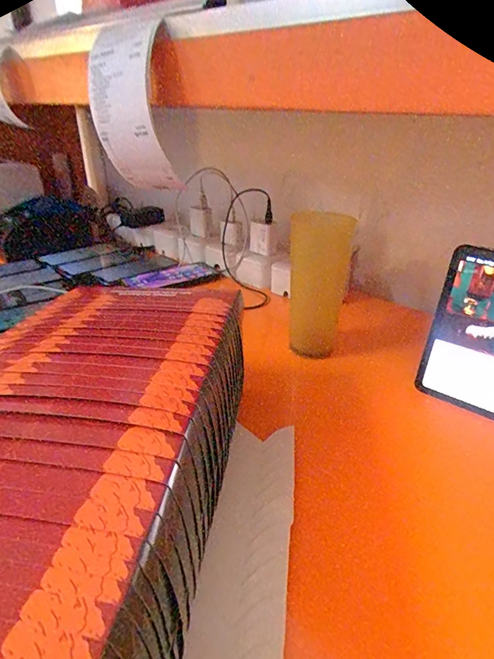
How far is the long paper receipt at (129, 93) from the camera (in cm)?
36.7
